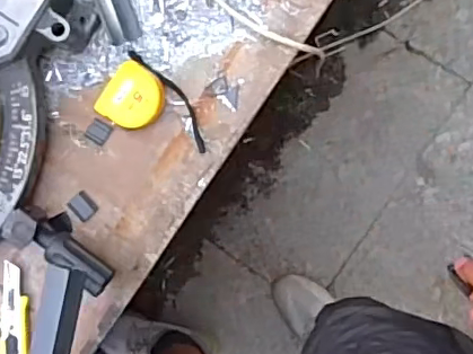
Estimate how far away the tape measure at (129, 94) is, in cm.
72.5
